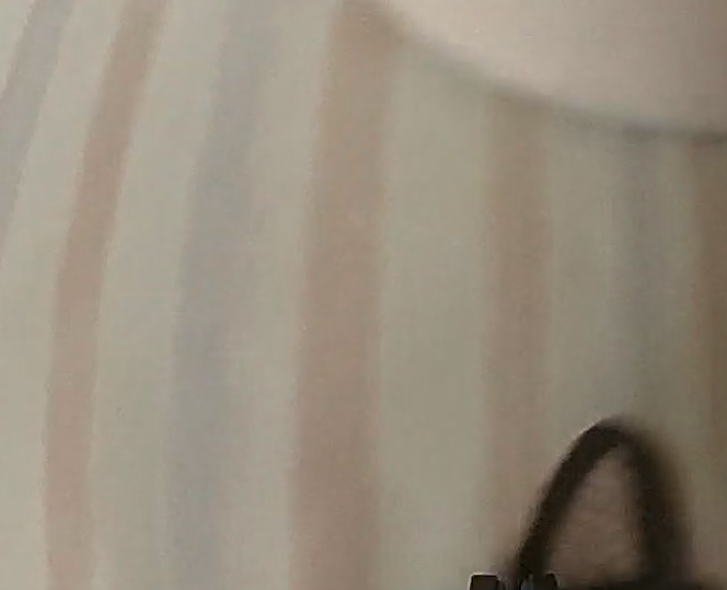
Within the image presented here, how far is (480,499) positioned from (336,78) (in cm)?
10.6

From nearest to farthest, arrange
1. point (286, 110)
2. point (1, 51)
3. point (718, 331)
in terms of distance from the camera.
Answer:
1. point (718, 331)
2. point (286, 110)
3. point (1, 51)

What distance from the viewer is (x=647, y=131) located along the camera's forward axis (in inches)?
5.76

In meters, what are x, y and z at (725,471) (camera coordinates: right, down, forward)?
(0.076, 0.036, 0.124)

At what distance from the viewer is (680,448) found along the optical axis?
0.417ft

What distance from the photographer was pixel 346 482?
0.14m

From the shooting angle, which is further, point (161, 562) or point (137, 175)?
point (137, 175)

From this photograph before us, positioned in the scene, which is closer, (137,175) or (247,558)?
(247,558)

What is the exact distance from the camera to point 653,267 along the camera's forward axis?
5.42 inches

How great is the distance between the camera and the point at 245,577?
0.14 metres

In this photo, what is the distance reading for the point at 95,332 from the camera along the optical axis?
0.520 ft

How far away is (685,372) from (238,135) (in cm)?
11.9

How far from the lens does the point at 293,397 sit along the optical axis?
14.5 cm

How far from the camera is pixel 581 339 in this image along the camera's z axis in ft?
0.45

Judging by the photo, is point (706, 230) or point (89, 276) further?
point (89, 276)

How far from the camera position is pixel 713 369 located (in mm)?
130

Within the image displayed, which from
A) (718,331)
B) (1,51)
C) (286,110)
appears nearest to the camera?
(718,331)

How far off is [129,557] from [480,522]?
0.08 meters

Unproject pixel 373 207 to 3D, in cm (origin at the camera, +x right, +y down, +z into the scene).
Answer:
(0.2, -2.0, 15.2)

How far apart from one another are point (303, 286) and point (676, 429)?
87mm

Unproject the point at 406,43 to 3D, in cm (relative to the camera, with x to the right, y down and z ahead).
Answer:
(0.8, -6.4, 16.2)
